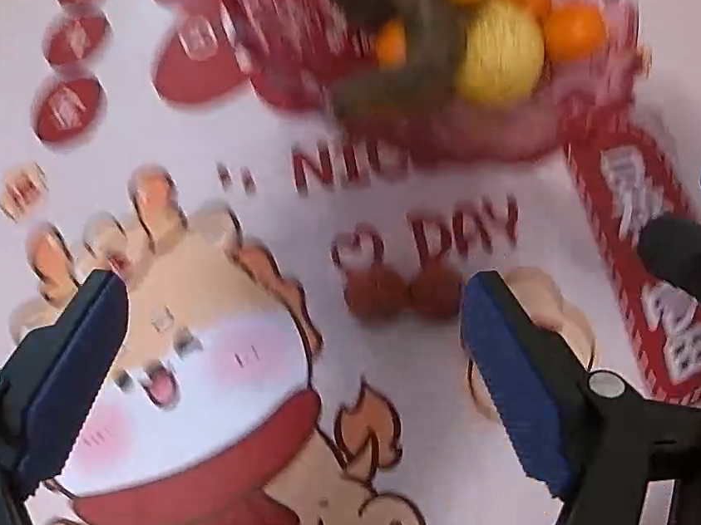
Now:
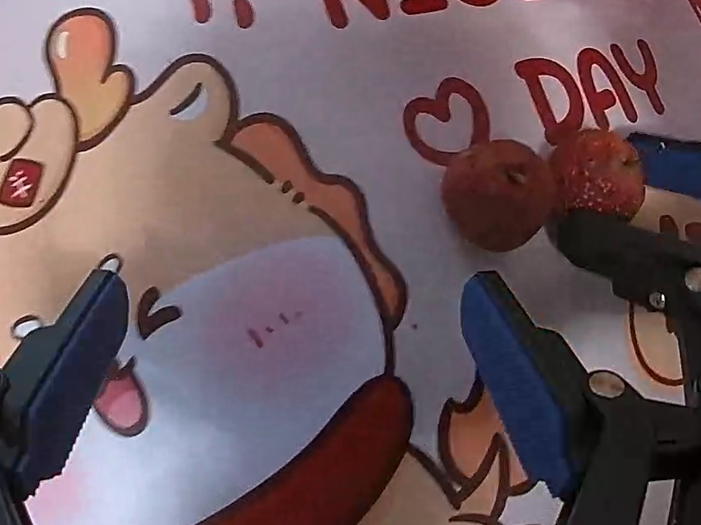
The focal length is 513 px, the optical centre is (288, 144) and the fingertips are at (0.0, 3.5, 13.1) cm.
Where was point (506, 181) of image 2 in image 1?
[388, 288]
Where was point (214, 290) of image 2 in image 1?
[219, 333]
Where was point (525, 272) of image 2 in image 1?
[393, 340]
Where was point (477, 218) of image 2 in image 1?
[367, 309]
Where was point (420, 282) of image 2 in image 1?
[330, 340]
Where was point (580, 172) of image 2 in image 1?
[440, 286]
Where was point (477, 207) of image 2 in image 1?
[369, 302]
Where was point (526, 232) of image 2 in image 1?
[397, 318]
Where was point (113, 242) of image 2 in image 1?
[168, 307]
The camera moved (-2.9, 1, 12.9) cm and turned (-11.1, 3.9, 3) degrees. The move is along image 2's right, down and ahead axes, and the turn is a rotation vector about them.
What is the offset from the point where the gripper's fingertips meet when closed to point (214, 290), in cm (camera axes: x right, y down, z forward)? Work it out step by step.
Same point in image 1: (219, 333)
Lens distortion: too large to triangulate
Depth by eye: about 13.8 cm
Right of the camera: about -2.0 cm
Down from the camera: about 4.1 cm
Offset = (right, down, depth) - fingertips = (-2.0, 4.1, 13.8) - (0.0, 3.5, 13.1) = (-2.0, 0.6, 0.7) cm
Between the fingers? maybe
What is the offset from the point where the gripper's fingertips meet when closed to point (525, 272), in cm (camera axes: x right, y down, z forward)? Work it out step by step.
Same point in image 1: (393, 340)
Lens distortion: significant, but it mostly cancels in the depth
With the camera's turn undone = (393, 340) rotated by (11.1, -3.9, -3) degrees = (360, 227)
Disparity in x = 360 - 525 = -165 px
Pixels from centre = 360 - 288 = 72 px
Depth = (focal length * move right - pixels from centre * move ahead) / disparity = (513 * (-2.9) - 72 * 12.9) / (-165) = (-1487.7 - 928.8) / (-165) = -2416.5 / (-165) = 14.6 cm
Right of the camera: about 7.5 cm
Down from the camera: about 4.1 cm
Offset = (right, down, depth) - fingertips = (7.5, 4.1, 14.6) - (0.0, 3.5, 13.1) = (7.5, 0.6, 1.5) cm
Between the fingers? no
